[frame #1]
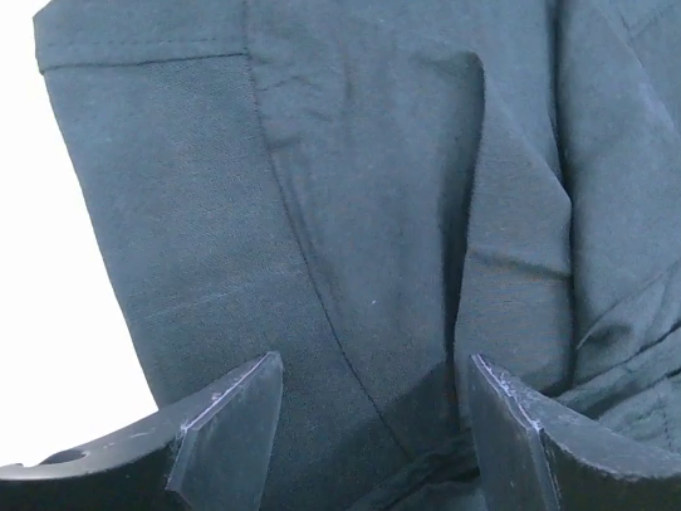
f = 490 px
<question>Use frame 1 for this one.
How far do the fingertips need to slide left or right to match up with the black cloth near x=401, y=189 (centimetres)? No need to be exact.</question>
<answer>1 to the right</answer>
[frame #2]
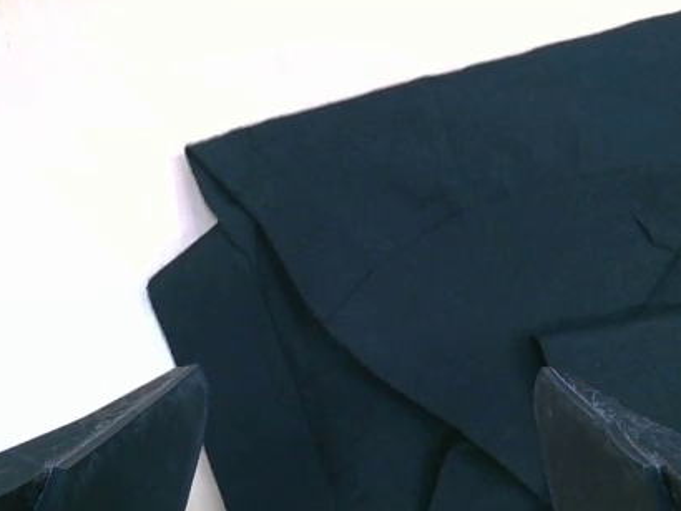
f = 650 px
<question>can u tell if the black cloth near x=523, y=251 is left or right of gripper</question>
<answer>right</answer>
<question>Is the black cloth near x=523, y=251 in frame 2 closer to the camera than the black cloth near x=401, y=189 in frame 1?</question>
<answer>No</answer>
